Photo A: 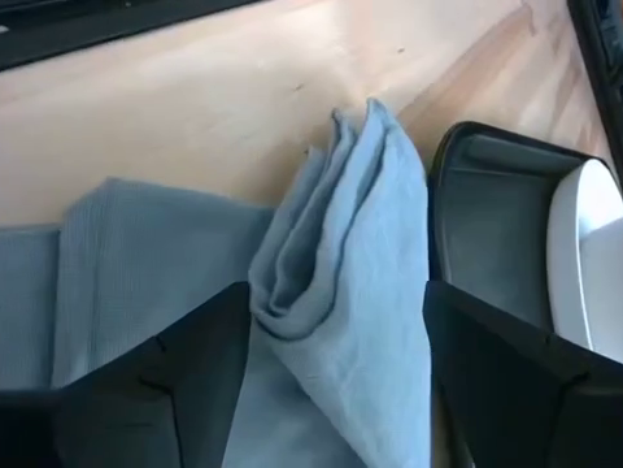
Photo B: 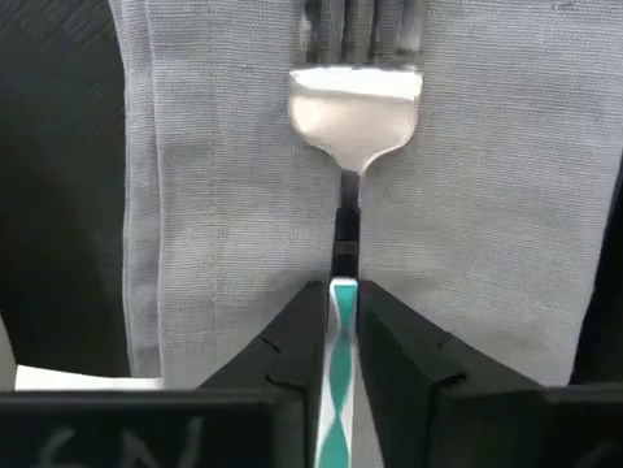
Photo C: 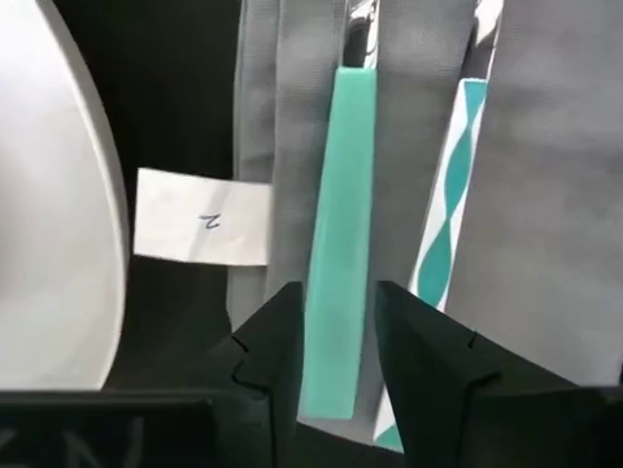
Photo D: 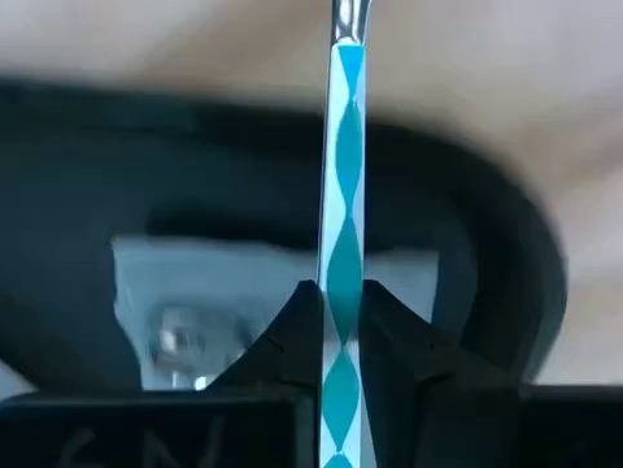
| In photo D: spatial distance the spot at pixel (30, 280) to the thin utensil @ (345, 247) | 14.8cm |
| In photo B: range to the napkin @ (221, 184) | 10.9cm |
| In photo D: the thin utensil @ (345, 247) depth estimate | 9.6cm |
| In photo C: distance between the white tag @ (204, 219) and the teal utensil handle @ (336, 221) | 4.1cm |
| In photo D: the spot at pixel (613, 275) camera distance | 14.7cm |
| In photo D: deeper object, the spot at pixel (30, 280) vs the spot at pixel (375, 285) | the spot at pixel (30, 280) |
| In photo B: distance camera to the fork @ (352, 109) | 9.4cm |
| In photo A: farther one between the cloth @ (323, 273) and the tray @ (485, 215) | the tray |
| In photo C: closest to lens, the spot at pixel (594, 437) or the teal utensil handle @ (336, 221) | the spot at pixel (594, 437) |
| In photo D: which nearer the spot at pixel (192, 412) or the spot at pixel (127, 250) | the spot at pixel (192, 412) |
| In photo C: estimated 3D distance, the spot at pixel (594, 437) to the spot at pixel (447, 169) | 8.4cm |
